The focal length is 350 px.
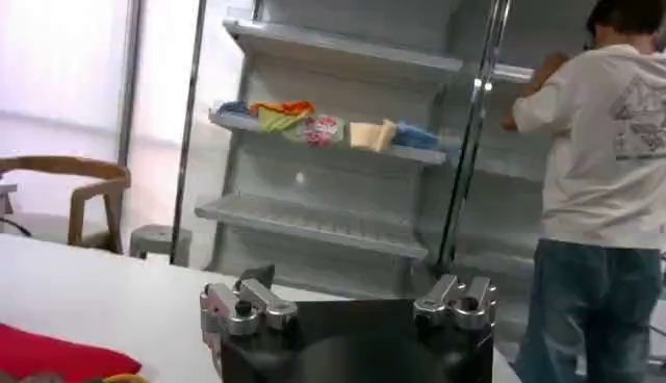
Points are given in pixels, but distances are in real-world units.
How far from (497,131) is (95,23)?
2.120 m

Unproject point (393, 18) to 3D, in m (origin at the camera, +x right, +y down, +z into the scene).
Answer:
(0.262, -0.827, 1.577)

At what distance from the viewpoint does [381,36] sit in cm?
159.6

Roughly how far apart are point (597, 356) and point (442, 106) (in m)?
1.039

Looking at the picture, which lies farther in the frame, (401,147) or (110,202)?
(110,202)

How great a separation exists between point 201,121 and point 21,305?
3.081ft

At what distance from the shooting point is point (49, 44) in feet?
6.205

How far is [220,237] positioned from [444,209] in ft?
3.477

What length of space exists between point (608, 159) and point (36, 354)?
51.80 inches

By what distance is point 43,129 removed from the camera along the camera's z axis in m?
1.959

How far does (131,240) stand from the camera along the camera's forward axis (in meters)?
1.612

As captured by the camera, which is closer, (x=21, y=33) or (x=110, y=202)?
(x=110, y=202)

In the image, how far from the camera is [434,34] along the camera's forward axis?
1.572 m

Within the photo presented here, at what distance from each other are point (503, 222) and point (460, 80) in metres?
0.545

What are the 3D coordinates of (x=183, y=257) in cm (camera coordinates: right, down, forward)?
(-59.7, 23.1, 133.7)

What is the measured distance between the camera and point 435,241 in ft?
4.194

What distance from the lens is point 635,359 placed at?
1.024m

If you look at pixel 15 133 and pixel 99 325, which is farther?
pixel 15 133

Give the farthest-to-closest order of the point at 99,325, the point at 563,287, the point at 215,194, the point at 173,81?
the point at 173,81, the point at 215,194, the point at 563,287, the point at 99,325

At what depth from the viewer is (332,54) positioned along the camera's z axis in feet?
4.371

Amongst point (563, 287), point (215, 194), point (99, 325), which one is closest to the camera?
point (99, 325)

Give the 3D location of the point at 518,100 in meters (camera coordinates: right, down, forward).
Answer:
(0.613, -0.329, 1.155)

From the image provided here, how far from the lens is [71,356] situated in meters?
0.328
